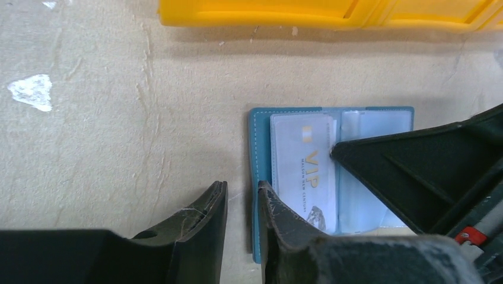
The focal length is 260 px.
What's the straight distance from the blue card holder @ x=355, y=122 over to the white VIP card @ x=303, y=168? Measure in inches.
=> 2.2in
